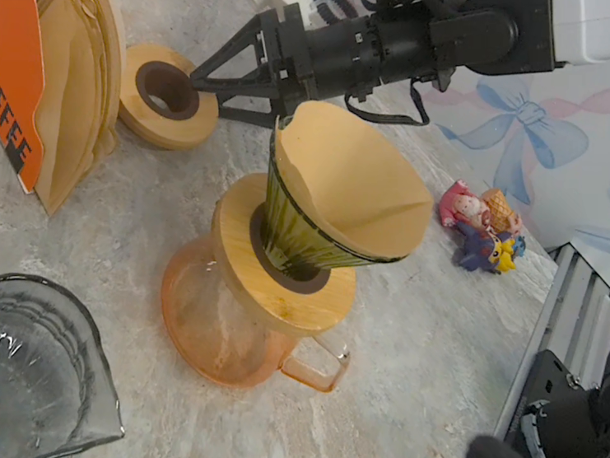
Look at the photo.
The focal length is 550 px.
### In the actual world, the spot at 555,147 is how far from the spot at 112,348? Reply in plain English.
That's roughly 62.0 cm.

### Work out which of the spot at 555,147 and the dark ribbed dripper located at 286,230 is closer to the camera. Reply in plain English.
Going with the dark ribbed dripper located at 286,230.

### What is the distance between the camera and the brown paper coffee filter located at 356,189? Reply in plain English.
Somewhere near 35.2 cm.

### Measure the straight-line distance from the dark ribbed dripper located at 286,230 to the brown paper coffee filter located at 356,189. Reply in plain English.
About 6.4 cm, straight-line.

### Estimate the distance from the camera to the spot at 473,9. Reply in plain English.
The spot at 473,9 sits about 41.8 cm away.

